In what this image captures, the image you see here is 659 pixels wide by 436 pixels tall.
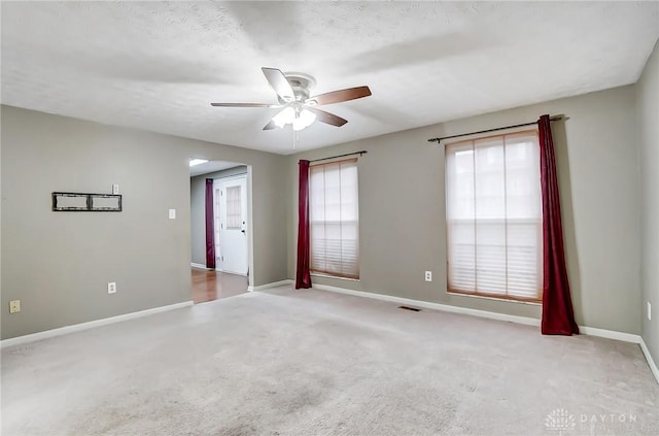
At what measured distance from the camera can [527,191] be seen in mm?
3500

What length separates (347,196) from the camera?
16.9 ft

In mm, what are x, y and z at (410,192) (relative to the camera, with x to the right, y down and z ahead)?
(1102, -351, 4426)

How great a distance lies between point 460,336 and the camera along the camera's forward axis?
3.18 m

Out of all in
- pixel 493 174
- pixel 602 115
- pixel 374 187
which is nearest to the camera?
pixel 602 115

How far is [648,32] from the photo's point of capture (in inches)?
82.8

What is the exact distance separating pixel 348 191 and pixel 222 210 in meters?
3.74

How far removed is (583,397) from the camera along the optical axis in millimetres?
2078

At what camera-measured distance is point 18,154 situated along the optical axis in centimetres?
325

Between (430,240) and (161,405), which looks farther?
(430,240)

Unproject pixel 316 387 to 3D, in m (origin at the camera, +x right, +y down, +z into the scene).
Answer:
(-0.09, 1.18, 2.26)

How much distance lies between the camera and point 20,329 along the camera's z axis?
322cm

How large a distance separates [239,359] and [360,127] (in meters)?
3.04

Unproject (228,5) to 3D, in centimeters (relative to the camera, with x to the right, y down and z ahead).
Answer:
(-56, -116, 178)

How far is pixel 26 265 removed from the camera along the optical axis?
329cm

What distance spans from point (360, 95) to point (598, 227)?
2.64m

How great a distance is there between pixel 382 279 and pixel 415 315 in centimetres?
91

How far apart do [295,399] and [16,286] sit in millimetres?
3129

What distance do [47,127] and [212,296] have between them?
2.99 metres

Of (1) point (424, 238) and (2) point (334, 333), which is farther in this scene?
(1) point (424, 238)

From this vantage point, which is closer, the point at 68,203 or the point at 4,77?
the point at 4,77

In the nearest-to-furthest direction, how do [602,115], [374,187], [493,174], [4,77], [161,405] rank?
[161,405] < [4,77] < [602,115] < [493,174] < [374,187]

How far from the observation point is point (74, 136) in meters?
3.62
